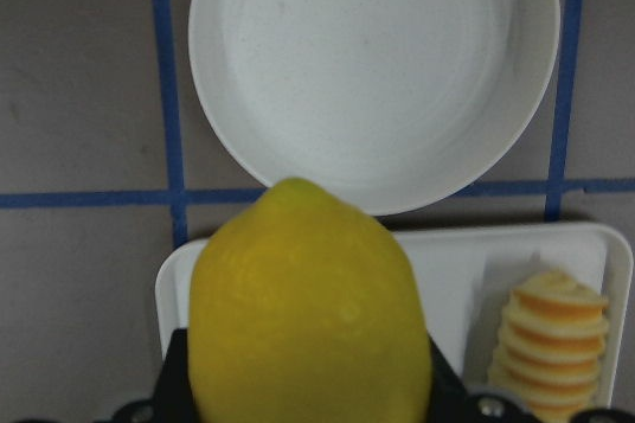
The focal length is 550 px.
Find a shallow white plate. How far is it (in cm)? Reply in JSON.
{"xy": [372, 30], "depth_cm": 31.3}
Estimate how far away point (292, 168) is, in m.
0.33
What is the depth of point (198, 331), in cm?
13.3
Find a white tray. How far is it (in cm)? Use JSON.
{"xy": [467, 269], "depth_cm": 35.6}
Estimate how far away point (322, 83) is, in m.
0.32
